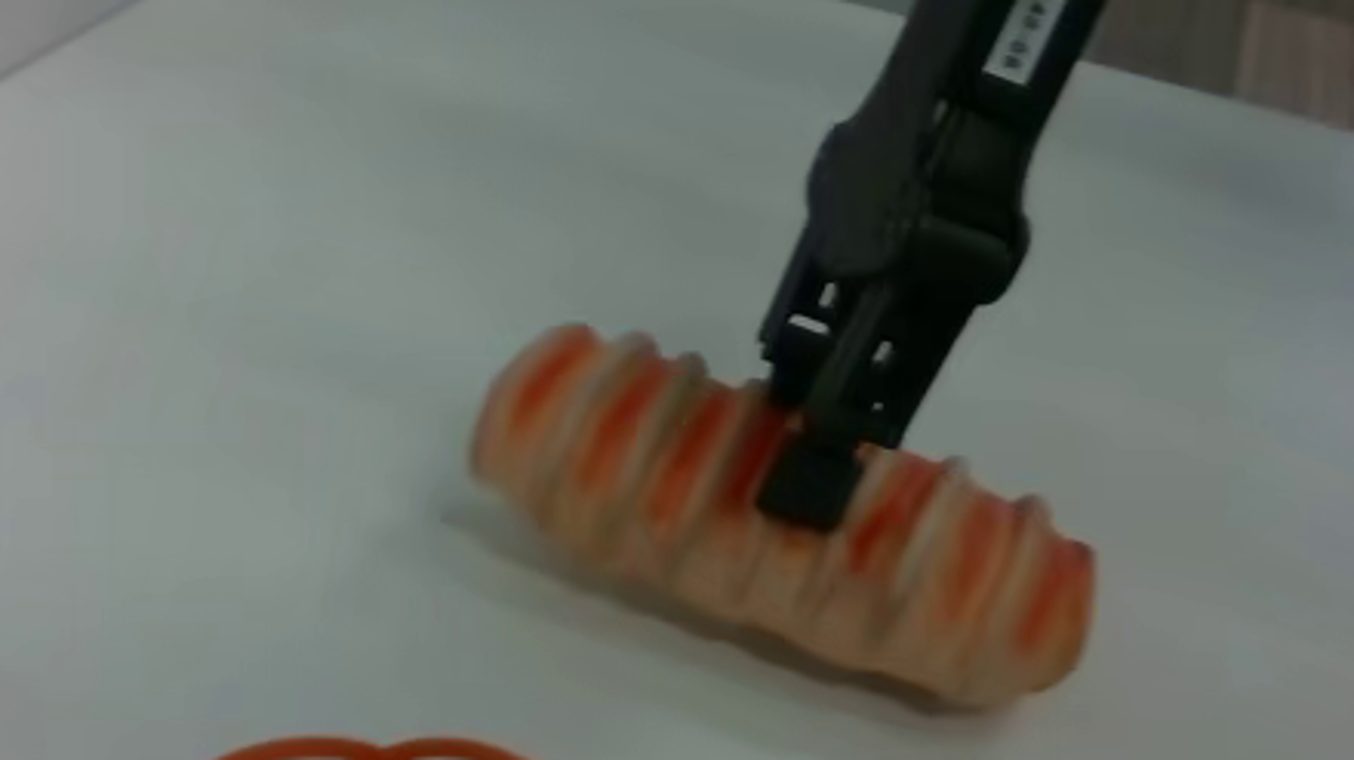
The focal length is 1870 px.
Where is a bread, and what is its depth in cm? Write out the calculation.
Location: (949, 589)
Edges: (488, 401), (1085, 640)
Span in pixels = √((1085 − 488)² + (640 − 401)²) = 643 px
True span ≈ 13.4 cm
Distance from the camera = focal length × true span / span in pixels = 1870 × 13.4 / 643 = 39.0 cm
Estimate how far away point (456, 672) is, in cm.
40.0
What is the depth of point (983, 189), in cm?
34.7
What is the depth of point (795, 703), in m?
0.40
